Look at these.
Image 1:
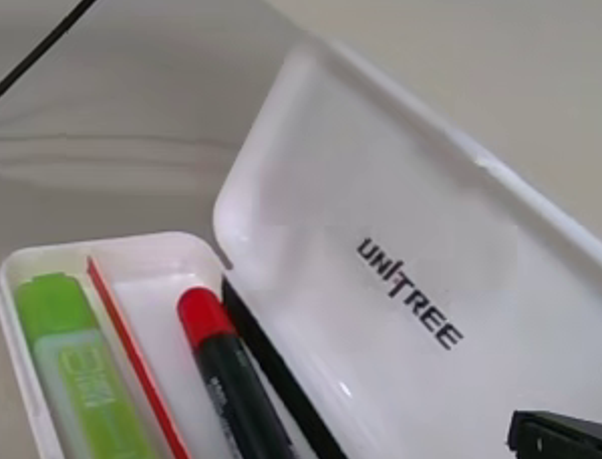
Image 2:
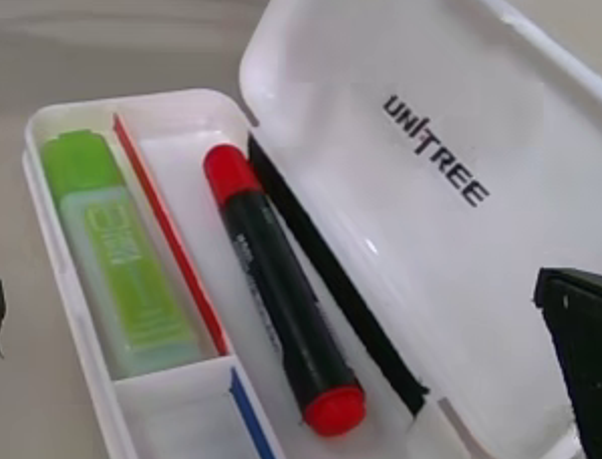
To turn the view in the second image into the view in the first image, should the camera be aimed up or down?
up

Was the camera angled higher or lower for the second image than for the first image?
lower

